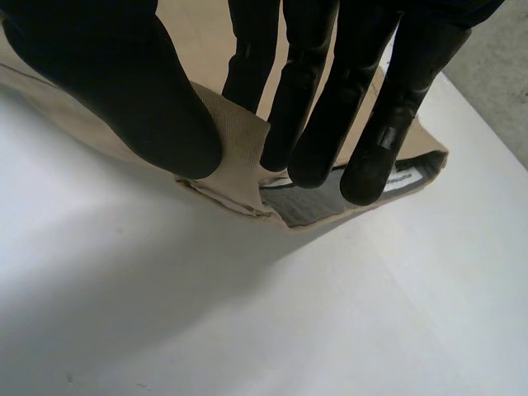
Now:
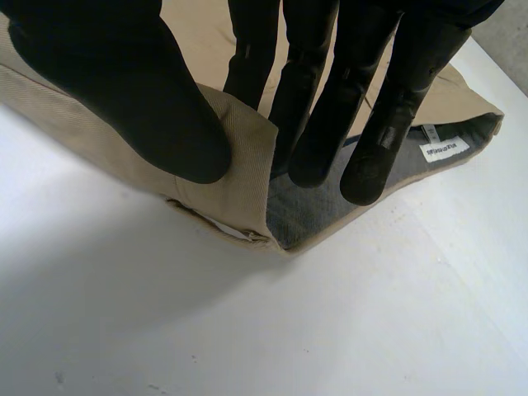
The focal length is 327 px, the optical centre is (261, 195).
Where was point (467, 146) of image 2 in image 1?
[420, 176]
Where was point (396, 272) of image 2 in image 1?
[348, 291]
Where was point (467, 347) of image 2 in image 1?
[406, 354]
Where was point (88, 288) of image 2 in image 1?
[91, 308]
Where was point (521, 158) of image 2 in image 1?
[474, 184]
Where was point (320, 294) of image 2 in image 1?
[280, 311]
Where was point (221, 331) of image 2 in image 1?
[196, 341]
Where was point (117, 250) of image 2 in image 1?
[114, 277]
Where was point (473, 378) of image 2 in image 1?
[408, 379]
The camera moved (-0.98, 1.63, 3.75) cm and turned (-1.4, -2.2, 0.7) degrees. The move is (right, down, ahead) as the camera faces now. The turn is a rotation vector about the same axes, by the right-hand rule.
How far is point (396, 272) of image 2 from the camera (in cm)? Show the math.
Match in image 1: (348, 291)
Lens distortion: small
With the camera's turn undone = (348, 291) rotated by (1.4, 2.2, -0.7) degrees = (362, 282)
Disparity in x = 362 - 396 = -34 px
Pixels from centre = 362 - 261 = 101 px
Depth = (focal length * move right - pixels from centre * move ahead) / disparity = (327 * (-0.98) - 101 * 3.75) / (-34) = (-320.46 - 378.75) / (-34) = -699.21 / (-34) = 20.6 cm
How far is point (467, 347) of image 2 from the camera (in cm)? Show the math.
Match in image 1: (406, 354)
Lens distortion: small
With the camera's turn undone = (406, 354) rotated by (1.4, 2.2, -0.7) degrees = (421, 345)
Disparity in x = 421 - 467 = -46 px
Pixels from centre = 421 - 261 = 160 px
Depth = (focal length * move right - pixels from centre * move ahead) / disparity = (327 * (-0.98) - 160 * 3.75) / (-46) = (-320.46 - 600) / (-46) = -920.46 / (-46) = 20.0 cm
